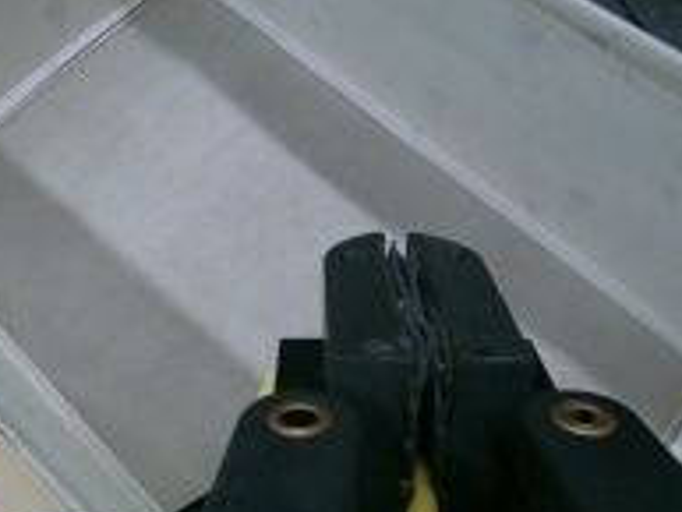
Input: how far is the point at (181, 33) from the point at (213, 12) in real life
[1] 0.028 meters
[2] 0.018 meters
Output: [1]
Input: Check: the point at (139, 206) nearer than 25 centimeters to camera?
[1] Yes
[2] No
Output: [2]
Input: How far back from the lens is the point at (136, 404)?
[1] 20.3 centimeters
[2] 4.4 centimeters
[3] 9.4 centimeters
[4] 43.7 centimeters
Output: [4]
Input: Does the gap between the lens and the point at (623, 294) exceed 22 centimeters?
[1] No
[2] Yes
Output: [2]
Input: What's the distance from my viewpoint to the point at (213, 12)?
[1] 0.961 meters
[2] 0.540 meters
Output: [2]
